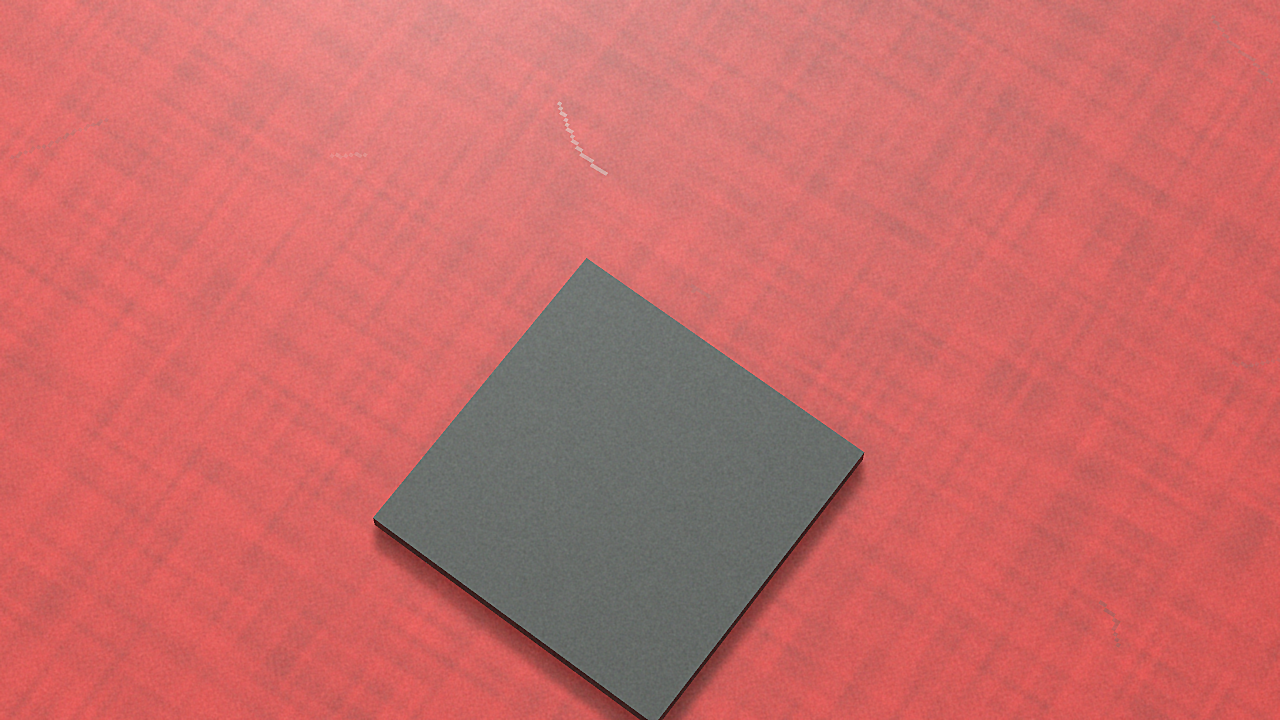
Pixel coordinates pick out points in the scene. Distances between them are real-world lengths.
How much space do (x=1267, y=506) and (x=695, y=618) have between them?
9.6 centimetres

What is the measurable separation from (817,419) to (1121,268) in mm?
59

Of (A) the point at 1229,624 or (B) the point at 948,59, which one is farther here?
(B) the point at 948,59

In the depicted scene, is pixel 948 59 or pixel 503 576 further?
pixel 948 59

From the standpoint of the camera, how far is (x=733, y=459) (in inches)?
20.58

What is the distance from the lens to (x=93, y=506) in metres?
0.524

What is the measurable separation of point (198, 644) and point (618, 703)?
6.8cm

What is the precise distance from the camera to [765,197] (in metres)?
0.543

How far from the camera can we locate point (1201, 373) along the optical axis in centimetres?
53.2

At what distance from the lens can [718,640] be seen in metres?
0.512

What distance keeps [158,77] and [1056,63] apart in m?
0.154

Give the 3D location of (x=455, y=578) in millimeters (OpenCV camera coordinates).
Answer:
(-30, 35, 516)

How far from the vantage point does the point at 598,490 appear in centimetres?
52.1

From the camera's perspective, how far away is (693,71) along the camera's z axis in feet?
1.810

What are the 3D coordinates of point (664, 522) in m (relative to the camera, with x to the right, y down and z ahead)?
(0.004, 0.026, 0.519)

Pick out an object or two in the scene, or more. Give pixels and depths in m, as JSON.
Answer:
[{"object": "tile", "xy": [619, 491], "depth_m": 0.521}]

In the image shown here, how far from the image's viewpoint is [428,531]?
1.700 ft
